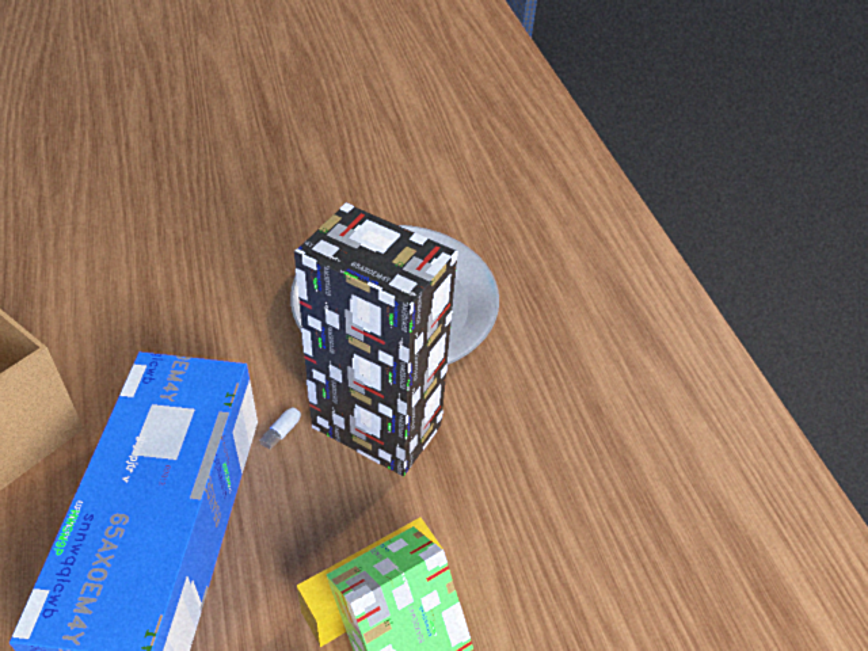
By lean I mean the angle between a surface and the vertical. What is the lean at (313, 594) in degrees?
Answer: 90
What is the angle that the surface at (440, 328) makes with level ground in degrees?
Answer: 90
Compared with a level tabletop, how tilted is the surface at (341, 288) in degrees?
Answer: 90
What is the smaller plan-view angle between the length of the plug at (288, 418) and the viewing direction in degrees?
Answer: 29
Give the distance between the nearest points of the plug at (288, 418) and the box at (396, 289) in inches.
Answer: 0.5
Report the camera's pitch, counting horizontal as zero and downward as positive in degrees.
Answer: 48
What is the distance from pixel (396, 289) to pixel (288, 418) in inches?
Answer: 9.0
